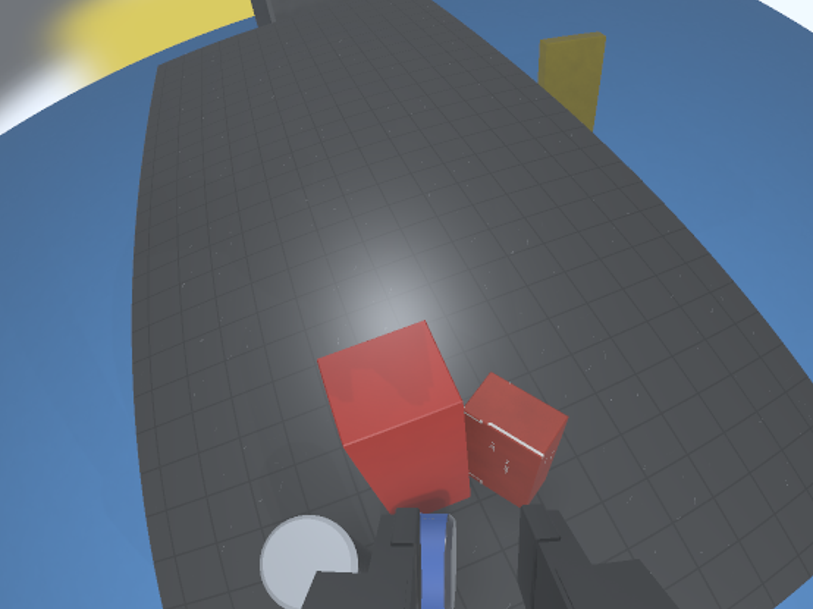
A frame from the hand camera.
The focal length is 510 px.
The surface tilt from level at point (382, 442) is 90°.
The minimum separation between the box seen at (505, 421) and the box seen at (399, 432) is 0.006 m.
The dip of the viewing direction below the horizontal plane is 52°.
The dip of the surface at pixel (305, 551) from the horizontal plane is 0°.
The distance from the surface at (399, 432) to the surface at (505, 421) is 0.084 m.
